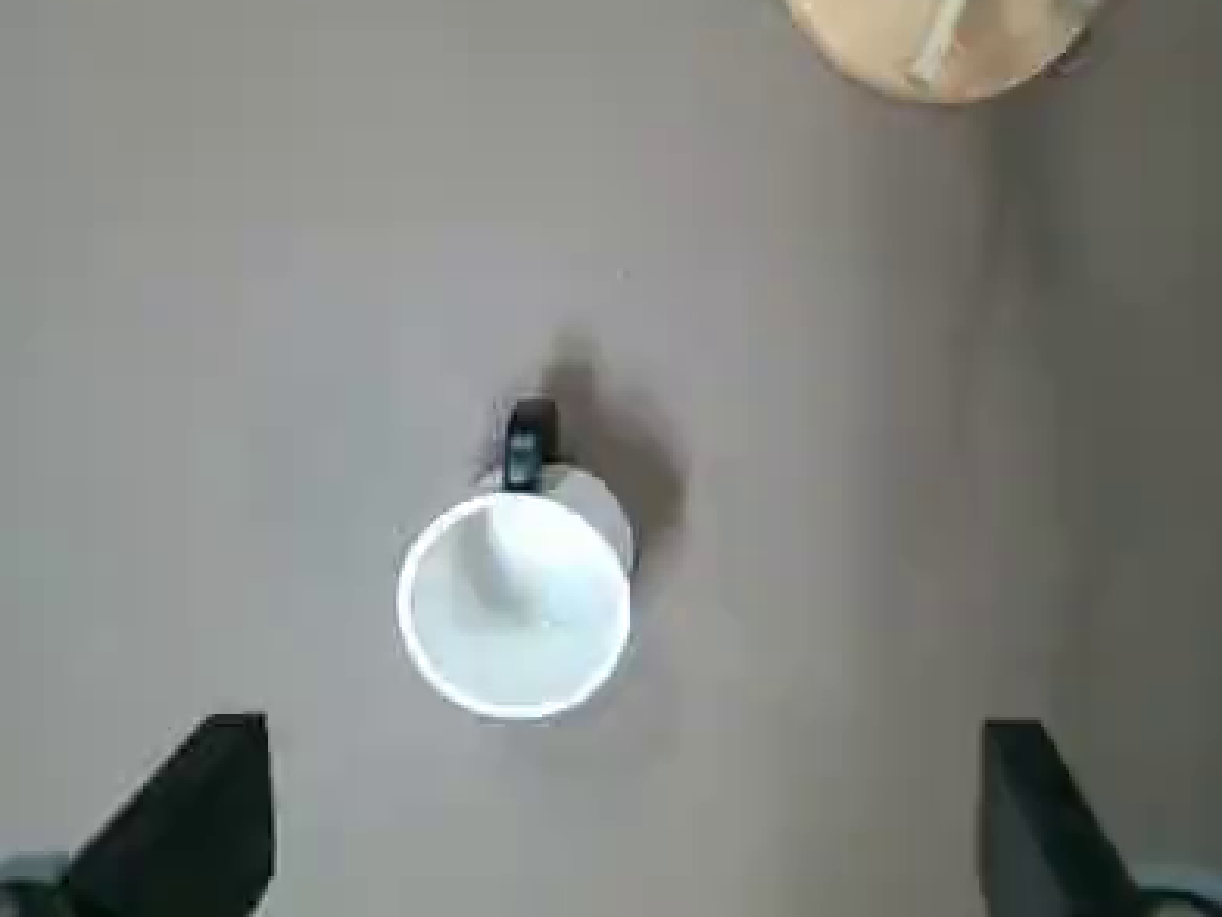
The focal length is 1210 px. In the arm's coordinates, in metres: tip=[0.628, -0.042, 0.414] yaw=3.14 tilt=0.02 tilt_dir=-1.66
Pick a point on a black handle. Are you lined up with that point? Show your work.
Black handle: at (537, 422)
Going straight down, the gripper lands at: (693, 356)
Offset right in the picture ≈ -0.067 m
Offset up in the picture ≈ -0.022 m
Picture right, in the arm's axes = (cos(yaw), sin(yaw)) = (cos(3.14), sin(3.14)) = (-1.000, 0.002)
Picture up, in the arm's axes = (-sin(yaw), cos(yaw)) = (-0.002, -1.000)
Move = offset right * picture right + offset up * picture up = -0.067 * (-1.000, 0.002) + (-0.022) * (-0.002, -1.000) = (0.067, 0.022) m
New position = tip + move = (0.628, -0.042) + (0.067, 0.022) = (0.695, -0.020) m
Distance to move = sqrt(0.067^2 + 0.022^2) = 0.071 m
Lined up (within 0.02 m)? 0.071 >= 0.02, so no
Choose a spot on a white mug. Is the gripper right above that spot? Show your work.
White mug: at (515, 578)
Going straight down, the gripper lands at: (693, 356)
Offset right in the picture ≈ -0.087 m
Offset up in the picture ≈ -0.107 m
Picture right, in the arm's axes = (cos(yaw), sin(yaw)) = (cos(3.14), sin(3.14)) = (-1.000, 0.002)
Picture up, in the arm's axes = (-sin(yaw), cos(yaw)) = (-0.002, -1.000)
Move = offset right * picture right + offset up * picture up = -0.087 * (-1.000, 0.002) + (-0.107) * (-0.002, -1.000) = (0.087, 0.107) m
New position = tip + move = (0.628, -0.042) + (0.087, 0.107) = (0.715, 0.065) m
Distance to move = sqrt(0.087^2 + 0.107^2) = 0.138 m
Lined up (within 0.02 m)? 0.138 >= 0.02, so no
